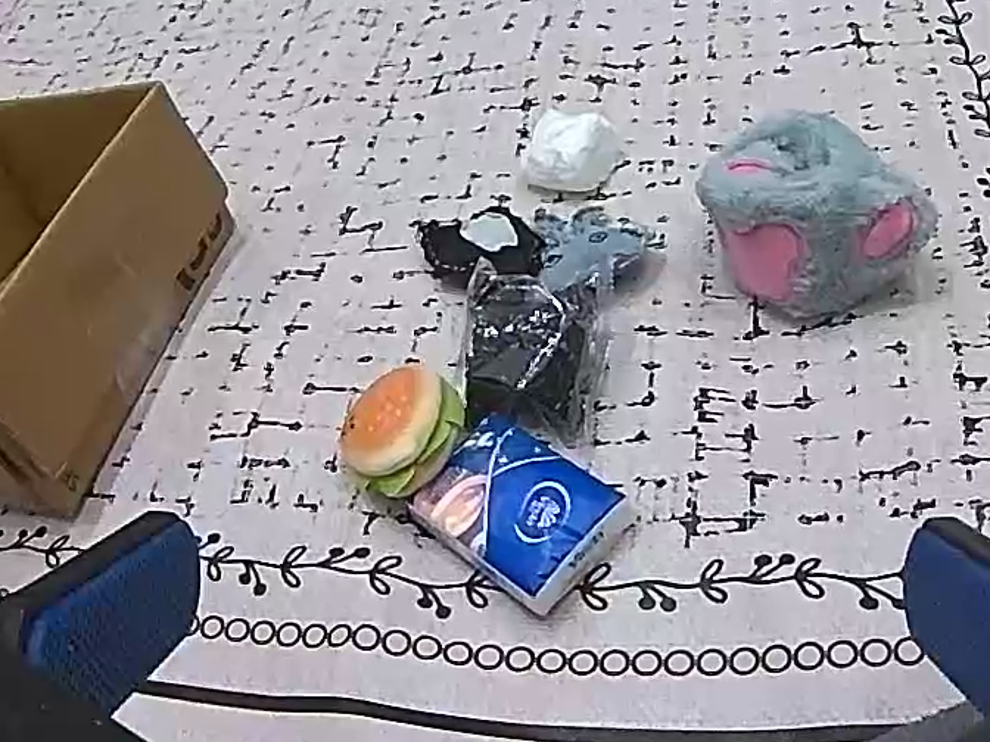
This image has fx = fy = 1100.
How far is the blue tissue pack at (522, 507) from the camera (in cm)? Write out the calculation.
Actual size ≈ 5.3 cm
Opposite edges: (477, 567), (563, 455)
Size in the image = √((563 − 477)² + (567 − 455)²) = 141 px
Distance = focal length × actual size ÷ size in the image = 1100 × 5.3 ÷ 141 = 41.3 cm
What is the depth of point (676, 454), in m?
0.42
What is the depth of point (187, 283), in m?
0.54
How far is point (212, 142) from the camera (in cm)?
66.1
